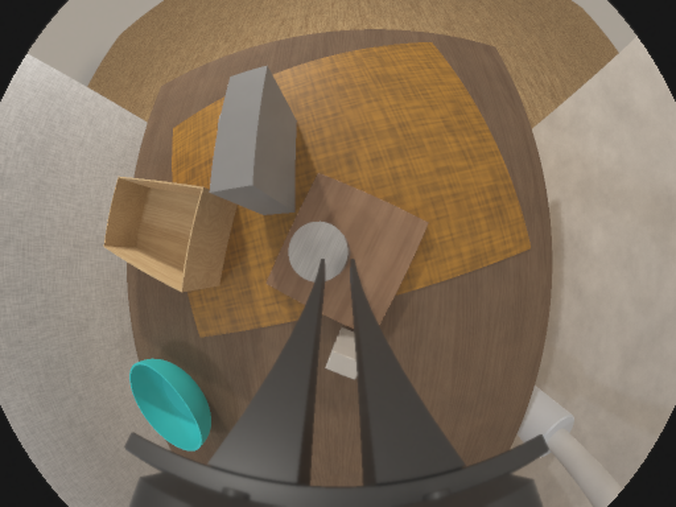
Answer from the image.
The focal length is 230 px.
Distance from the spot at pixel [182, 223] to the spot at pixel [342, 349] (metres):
0.241
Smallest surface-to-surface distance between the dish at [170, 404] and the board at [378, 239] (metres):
0.172
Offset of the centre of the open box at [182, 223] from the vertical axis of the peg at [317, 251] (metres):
0.203
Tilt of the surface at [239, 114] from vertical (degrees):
90
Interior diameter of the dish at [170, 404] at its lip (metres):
0.136
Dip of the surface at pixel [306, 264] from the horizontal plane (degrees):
0
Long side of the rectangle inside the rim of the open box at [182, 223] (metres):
0.178
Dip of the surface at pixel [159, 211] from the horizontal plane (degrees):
0
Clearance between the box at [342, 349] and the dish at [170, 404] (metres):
0.187
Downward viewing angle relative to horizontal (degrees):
83
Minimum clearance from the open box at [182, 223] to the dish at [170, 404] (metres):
0.120
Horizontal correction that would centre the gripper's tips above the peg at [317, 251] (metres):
0.024
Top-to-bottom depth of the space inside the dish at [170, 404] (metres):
0.051
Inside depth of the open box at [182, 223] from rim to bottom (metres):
0.061
